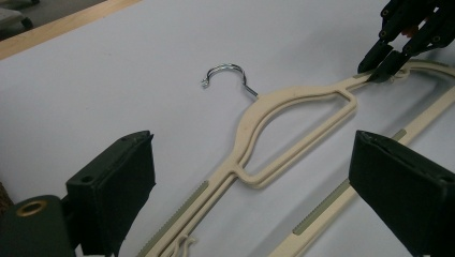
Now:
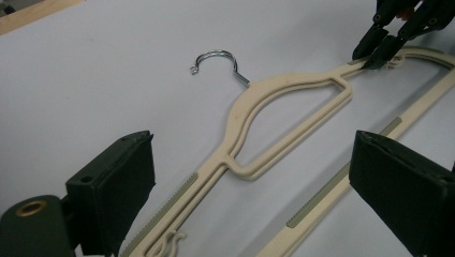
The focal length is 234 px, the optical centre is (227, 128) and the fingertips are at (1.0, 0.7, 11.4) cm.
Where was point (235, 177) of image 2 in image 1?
[244, 185]
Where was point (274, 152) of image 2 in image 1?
[281, 162]
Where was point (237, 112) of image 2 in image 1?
[246, 123]
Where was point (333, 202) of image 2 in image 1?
[338, 211]
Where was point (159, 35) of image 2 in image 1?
[172, 50]
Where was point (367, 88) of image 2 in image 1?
[372, 100]
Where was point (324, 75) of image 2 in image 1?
[330, 88]
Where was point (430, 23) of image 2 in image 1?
[434, 40]
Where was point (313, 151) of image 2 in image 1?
[319, 161]
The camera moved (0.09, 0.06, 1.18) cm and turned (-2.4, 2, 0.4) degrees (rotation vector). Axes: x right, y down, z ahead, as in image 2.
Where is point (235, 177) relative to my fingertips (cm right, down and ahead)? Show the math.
In image 1: (244, 185)
Lens distortion: small
Corrected for the turn = (244, 185) rotated by (2.4, -2, -0.4) degrees = (236, 175)
Parallax in y = 175 - 177 = -2 px, too small to triangulate
Depth ≈ 19.4 cm
Right of the camera = (x - centre x) * depth / focal length = (235 - 227) * 19.4 / 234 = 0.7 cm
Down from the camera = (y - centre y) * depth / focal length = (177 - 128) * 19.4 / 234 = 4.1 cm
Offset = (right, down, depth) - fingertips = (0.7, 4.1, 19.4) - (1.0, 0.7, 11.4) = (-0.3, 3.4, 8.0) cm
Between the fingers? no
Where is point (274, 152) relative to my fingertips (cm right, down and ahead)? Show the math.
In image 1: (281, 162)
Lens distortion: small
Corrected for the turn = (281, 162) rotated by (2.4, -2, -0.4) degrees = (272, 151)
Parallax in x = 272 - 274 = -2 px, too small to triangulate
Depth ≈ 20.2 cm
Right of the camera = (x - centre x) * depth / focal length = (274 - 227) * 20.2 / 234 = 4.1 cm
Down from the camera = (y - centre y) * depth / focal length = (152 - 128) * 20.2 / 234 = 2.1 cm
Offset = (right, down, depth) - fingertips = (4.1, 2.1, 20.2) - (1.0, 0.7, 11.4) = (3.1, 1.4, 8.8) cm
Between the fingers? no
